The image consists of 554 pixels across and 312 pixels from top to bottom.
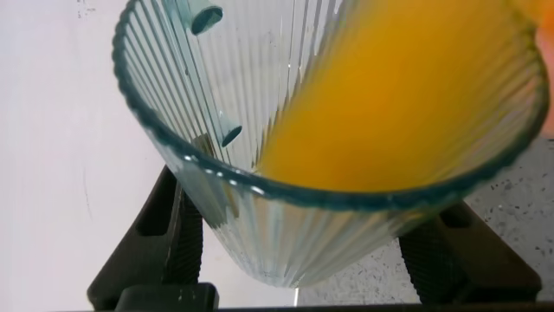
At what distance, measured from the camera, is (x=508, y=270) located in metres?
0.065

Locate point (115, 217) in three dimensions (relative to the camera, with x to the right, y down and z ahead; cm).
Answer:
(-16.3, 6.6, 29.0)

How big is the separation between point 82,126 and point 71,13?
9.6 centimetres

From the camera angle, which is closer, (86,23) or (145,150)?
(86,23)

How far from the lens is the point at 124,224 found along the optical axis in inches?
11.57

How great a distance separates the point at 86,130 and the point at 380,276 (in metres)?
0.306

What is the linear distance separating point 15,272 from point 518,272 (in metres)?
0.411

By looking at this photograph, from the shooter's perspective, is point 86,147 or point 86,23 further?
point 86,147

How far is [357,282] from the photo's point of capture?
0.287 m

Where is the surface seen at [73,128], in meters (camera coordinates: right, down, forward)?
(-0.184, -0.024, 0.257)

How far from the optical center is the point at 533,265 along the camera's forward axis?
0.157 m

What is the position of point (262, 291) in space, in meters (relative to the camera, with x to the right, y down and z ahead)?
(-0.012, 0.183, 0.374)

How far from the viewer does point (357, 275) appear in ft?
0.943

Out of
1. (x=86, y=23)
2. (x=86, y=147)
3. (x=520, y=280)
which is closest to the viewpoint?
(x=520, y=280)

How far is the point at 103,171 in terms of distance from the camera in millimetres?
274

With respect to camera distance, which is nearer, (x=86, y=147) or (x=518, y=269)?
(x=518, y=269)

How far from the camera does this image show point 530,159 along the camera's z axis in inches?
6.14

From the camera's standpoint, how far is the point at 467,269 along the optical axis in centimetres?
6.4

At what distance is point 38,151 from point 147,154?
0.322 feet

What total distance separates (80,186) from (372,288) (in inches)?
11.91

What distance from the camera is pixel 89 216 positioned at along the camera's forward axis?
28.4 cm

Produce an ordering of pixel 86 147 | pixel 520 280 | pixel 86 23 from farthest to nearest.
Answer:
1. pixel 86 147
2. pixel 86 23
3. pixel 520 280

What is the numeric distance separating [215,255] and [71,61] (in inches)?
9.86
